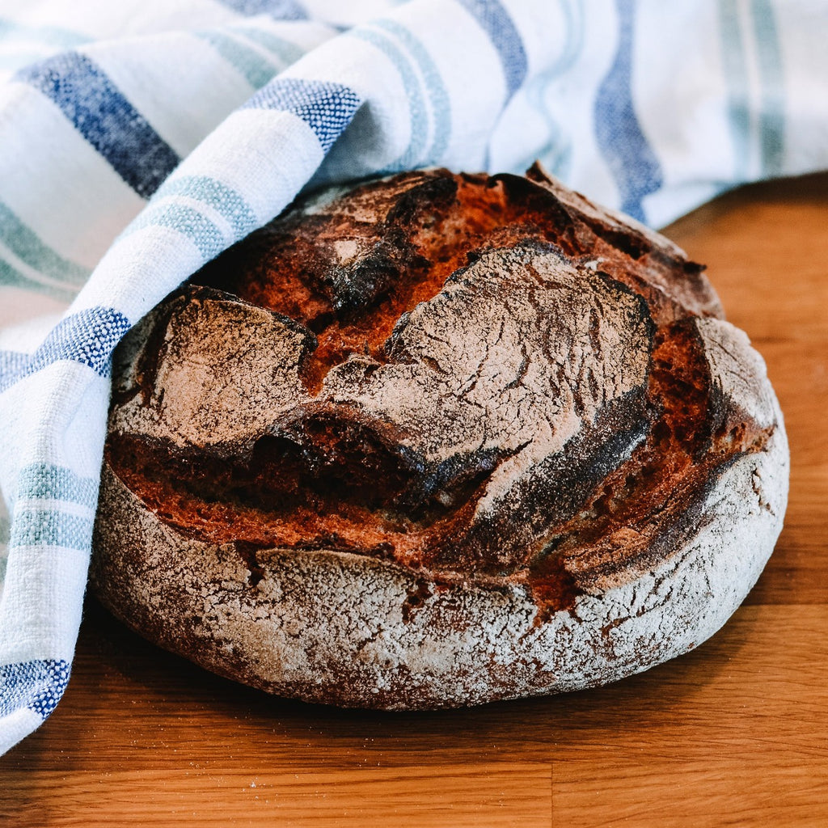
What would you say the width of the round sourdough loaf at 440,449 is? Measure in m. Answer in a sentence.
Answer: In reality, the round sourdough loaf at 440,449 is 0.225 meters wide.
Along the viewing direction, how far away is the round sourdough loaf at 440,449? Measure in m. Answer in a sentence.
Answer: The round sourdough loaf at 440,449 has a depth from the camera of 0.480 meters.
